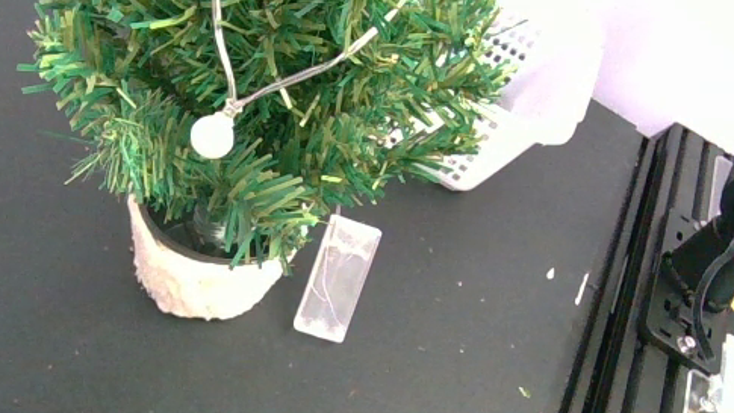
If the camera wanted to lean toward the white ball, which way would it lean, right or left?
left
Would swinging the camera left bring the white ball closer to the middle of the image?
yes
